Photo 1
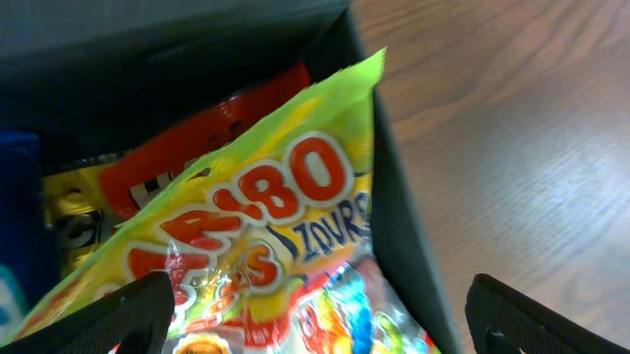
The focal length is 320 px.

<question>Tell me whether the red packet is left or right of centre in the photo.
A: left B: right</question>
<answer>A</answer>
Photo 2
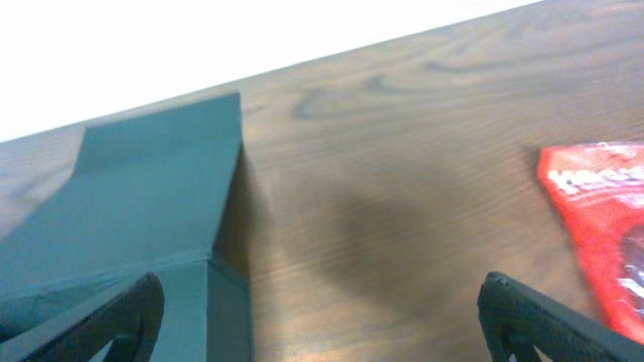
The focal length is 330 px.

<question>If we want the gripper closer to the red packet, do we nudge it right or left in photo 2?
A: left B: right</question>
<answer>B</answer>
